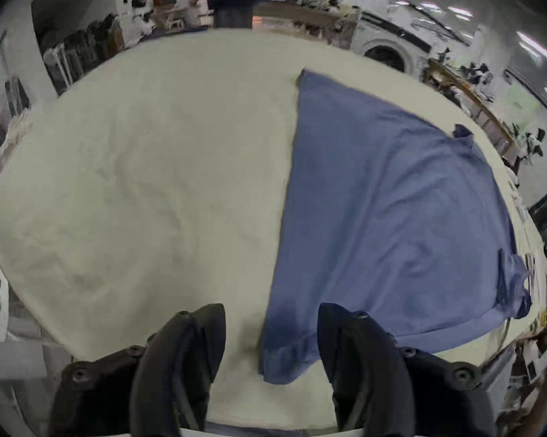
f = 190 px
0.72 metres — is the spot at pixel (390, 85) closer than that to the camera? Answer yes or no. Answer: yes
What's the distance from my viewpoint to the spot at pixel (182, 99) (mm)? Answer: 219 millimetres, roughly.
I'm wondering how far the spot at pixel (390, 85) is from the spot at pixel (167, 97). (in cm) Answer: It comes to 57.3 centimetres.
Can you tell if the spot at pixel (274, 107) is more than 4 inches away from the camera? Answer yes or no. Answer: yes
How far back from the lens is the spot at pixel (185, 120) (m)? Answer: Close to 0.200 metres.
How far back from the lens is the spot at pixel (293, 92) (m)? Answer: The camera is 0.262 metres from the spot at pixel (293, 92).
